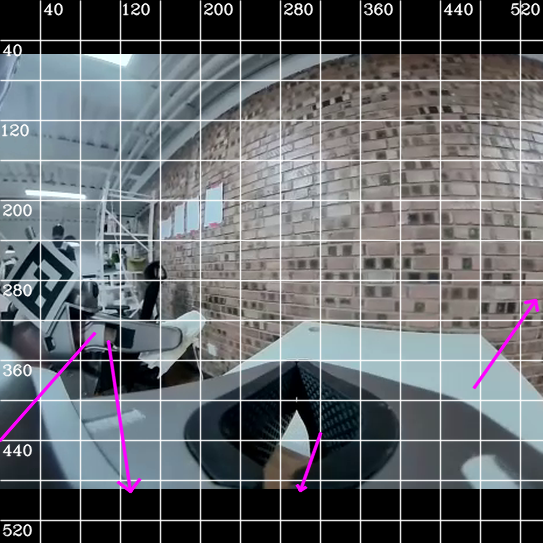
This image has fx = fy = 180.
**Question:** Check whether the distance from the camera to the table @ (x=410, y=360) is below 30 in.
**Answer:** Yes.

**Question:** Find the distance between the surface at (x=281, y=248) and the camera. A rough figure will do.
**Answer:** The distance from the camera to the surface at (x=281, y=248) comes out to 37 in.

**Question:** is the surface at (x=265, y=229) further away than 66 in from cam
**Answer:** No.

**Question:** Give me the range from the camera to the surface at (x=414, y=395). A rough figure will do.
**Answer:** Along the camera's viewing axis, the surface at (x=414, y=395) is 2 in out.

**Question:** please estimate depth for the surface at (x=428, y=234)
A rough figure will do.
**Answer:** The z-distance from the camera to the surface at (x=428, y=234) is 20 in.

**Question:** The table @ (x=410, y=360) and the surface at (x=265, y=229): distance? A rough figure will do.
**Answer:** The distance separating the table @ (x=410, y=360) and the surface at (x=265, y=229) is roughly 35 in.

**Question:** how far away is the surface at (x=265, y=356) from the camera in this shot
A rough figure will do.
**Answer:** The camera sees the surface at (x=265, y=356) at a depth of 21 in.

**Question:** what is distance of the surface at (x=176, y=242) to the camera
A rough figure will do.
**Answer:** The z-distance from the camera to the surface at (x=176, y=242) is 65 in.

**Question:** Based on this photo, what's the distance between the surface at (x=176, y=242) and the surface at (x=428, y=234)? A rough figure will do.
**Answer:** Between the surface at (x=176, y=242) and the surface at (x=428, y=234), the distance is 75 in.

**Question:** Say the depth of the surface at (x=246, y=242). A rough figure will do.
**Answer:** The camera sees the surface at (x=246, y=242) at a depth of 42 in.

